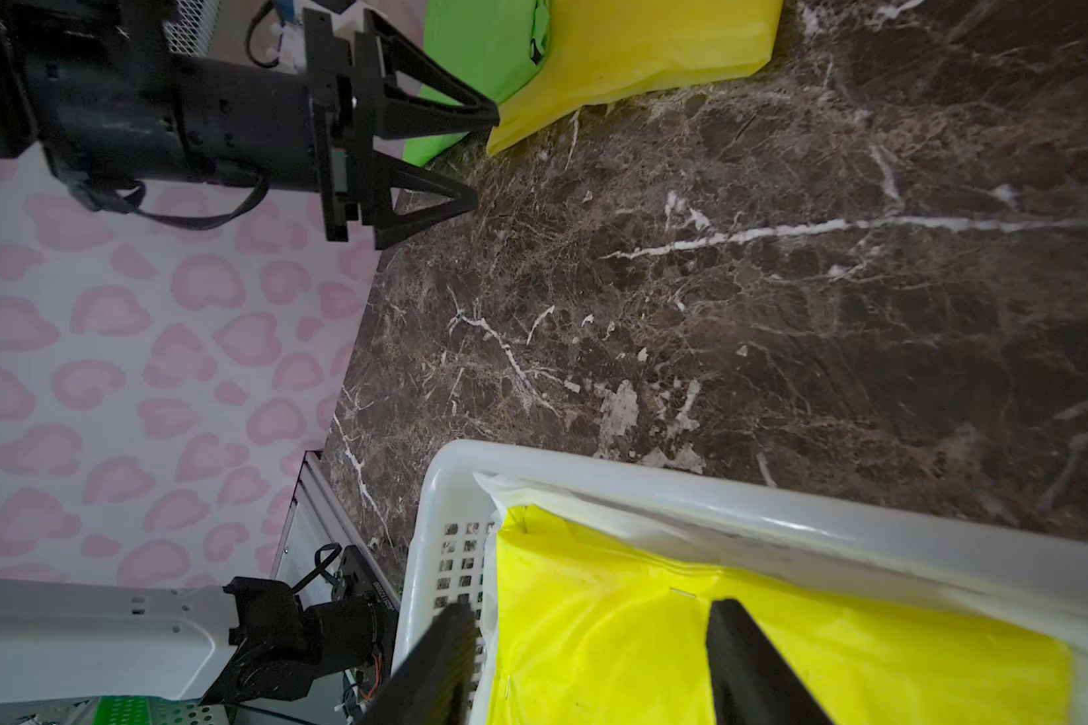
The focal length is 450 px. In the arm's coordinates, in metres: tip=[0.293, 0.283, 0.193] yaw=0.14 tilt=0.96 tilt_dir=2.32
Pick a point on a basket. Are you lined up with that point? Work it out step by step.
Basket: at (1036, 570)
Spot straight below the gripper: (758, 576)
Error right in the image ≈ 0.077 m
Error up in the image ≈ 0.011 m
Image right, in the arm's axes = (cos(yaw), sin(yaw)) = (cos(0.14), sin(0.14)) = (0.990, 0.140)
Image up, in the arm's axes = (-sin(yaw), cos(yaw)) = (-0.140, 0.990)
Move = error right * image right + error up * image up = 0.077 * (0.990, 0.140) + 0.011 * (-0.140, 0.990) = (0.075, 0.022) m
Target = tip + move = (0.293, 0.283) + (0.075, 0.022) = (0.368, 0.305) m
Length of the move = sqrt(0.075^2 + 0.022^2) = 0.078 m
Lined up (within 0.02 m)? 0.078 >= 0.02, so no
